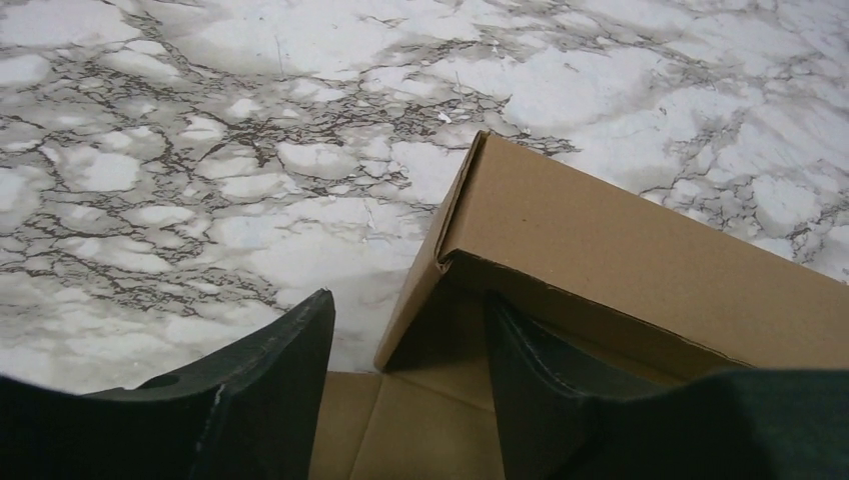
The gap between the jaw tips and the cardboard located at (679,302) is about 3.2 inches.
